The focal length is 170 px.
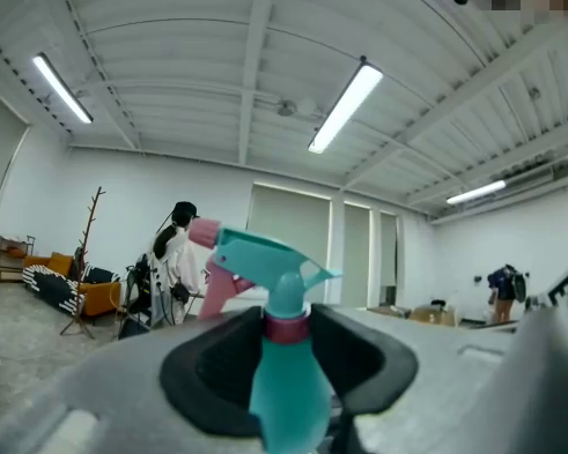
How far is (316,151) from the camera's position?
1969mm

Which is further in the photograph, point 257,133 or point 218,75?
point 257,133

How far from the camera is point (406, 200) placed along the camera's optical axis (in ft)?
11.532

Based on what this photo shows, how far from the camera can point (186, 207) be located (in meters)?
1.238

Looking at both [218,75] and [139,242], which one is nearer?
[218,75]

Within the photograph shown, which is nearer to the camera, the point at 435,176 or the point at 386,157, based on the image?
the point at 386,157

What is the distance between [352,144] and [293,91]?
1159 millimetres

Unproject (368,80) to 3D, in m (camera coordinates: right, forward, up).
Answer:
(0.636, 0.986, 1.083)

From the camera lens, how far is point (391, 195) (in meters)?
3.421

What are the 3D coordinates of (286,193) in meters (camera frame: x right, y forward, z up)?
(0.044, 3.100, 0.604)

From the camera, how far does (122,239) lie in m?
2.098

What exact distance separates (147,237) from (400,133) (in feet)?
12.580

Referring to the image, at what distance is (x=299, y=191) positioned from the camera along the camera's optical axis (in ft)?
10.289

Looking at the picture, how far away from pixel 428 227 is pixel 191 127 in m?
5.746

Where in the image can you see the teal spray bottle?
(284, 389)

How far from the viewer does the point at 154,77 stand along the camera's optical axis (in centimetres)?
121.2

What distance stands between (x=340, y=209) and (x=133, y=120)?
3768 mm

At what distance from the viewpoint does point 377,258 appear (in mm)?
3310
